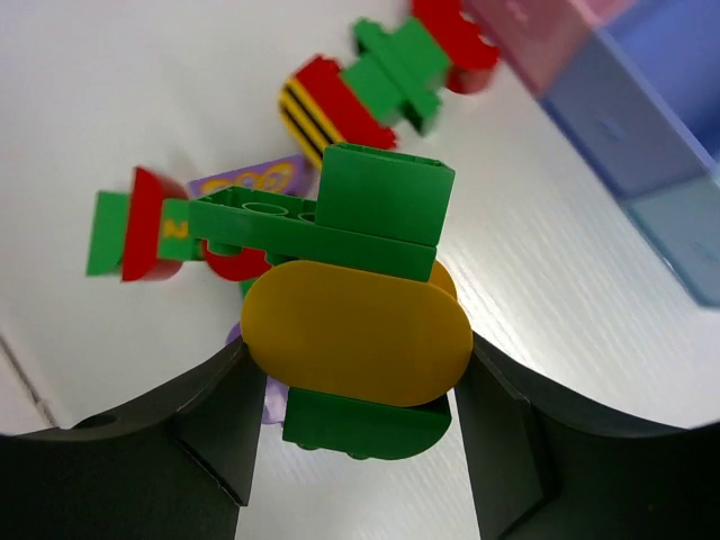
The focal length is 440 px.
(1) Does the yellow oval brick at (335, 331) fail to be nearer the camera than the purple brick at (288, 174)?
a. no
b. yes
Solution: a.
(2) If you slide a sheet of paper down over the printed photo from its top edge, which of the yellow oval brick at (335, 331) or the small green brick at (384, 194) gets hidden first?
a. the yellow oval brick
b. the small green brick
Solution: b.
